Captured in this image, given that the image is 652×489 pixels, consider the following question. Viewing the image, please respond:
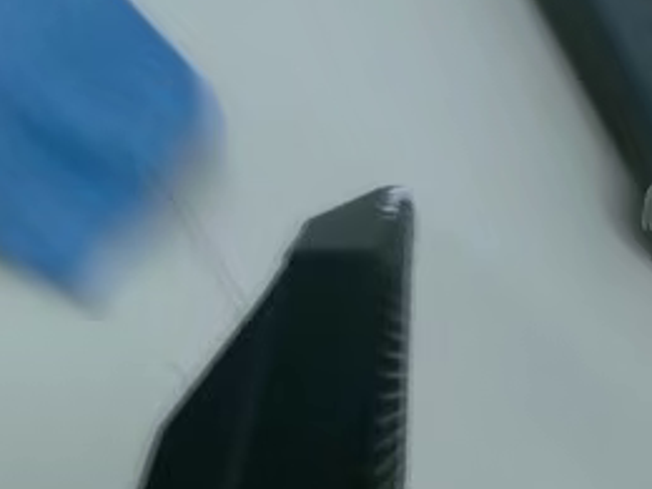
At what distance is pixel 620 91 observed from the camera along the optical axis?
34.6 cm

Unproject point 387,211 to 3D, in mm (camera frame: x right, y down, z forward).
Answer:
(6, -3, 87)

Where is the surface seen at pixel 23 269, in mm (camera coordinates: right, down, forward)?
(-65, 5, 225)

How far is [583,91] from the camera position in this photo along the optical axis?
37.3 cm

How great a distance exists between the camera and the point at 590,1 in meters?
0.35

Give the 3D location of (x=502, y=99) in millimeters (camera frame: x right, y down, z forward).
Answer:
(64, -53, 350)

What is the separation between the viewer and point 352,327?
0.07 metres

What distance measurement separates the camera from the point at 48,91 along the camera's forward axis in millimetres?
240

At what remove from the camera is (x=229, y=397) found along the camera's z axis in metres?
0.07

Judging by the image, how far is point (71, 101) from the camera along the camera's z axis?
24.2cm

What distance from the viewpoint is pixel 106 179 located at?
0.24m

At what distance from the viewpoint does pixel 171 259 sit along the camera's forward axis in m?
0.24
